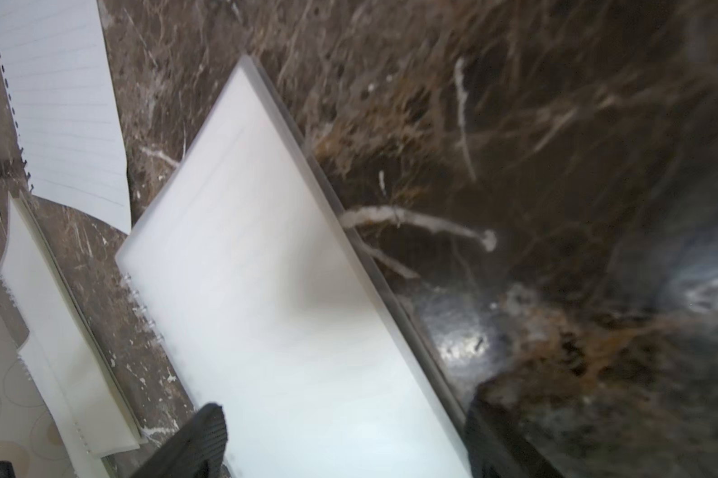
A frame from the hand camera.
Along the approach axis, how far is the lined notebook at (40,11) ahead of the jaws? about 15.4 centimetres
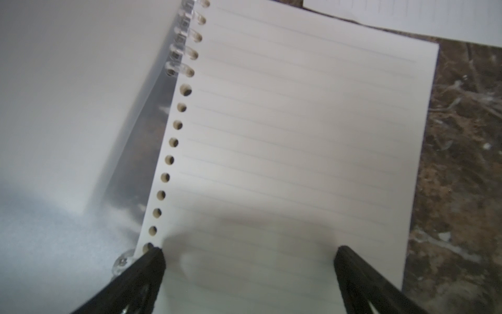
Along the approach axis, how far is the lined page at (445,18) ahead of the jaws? about 7.5 centimetres
